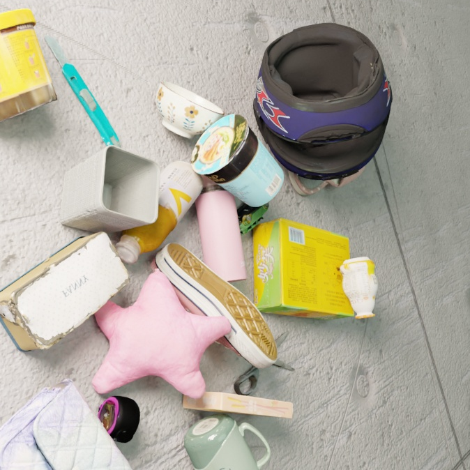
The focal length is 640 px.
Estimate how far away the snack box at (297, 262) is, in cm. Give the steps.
Edge pixels: (253, 256), (350, 256)
Real size across the view ≈ 17.6 cm
Size in pixels = 350 − 253 = 97 px
Depth = focal length × real size ÷ size in pixels = 640 × 17.6 ÷ 97 = 116.1 cm
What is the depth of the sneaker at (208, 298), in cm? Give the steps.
Edge pixels: (160, 250), (277, 365)
Real size across the view ≈ 24.8 cm
Size in pixels = √((277 − 160)² + (365 − 250)²) = 164 px
Depth = focal length × real size ÷ size in pixels = 640 × 24.8 ÷ 164 = 96.8 cm
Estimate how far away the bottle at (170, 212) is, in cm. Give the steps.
Edge pixels: (190, 165), (124, 262)
Real size across the view ≈ 17.5 cm
Size in pixels = √((190 − 124)² + (262 − 165)²) = 117 px
Depth = focal length × real size ÷ size in pixels = 640 × 17.5 ÷ 117 = 95.7 cm
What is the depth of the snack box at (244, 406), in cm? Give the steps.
Edge pixels: (182, 398), (293, 409)
Real size across the view ≈ 16.9 cm
Size in pixels = √((293 − 182)² + (409 − 398)²) = 112 px
Depth = focal length × real size ÷ size in pixels = 640 × 16.9 ÷ 112 = 96.6 cm
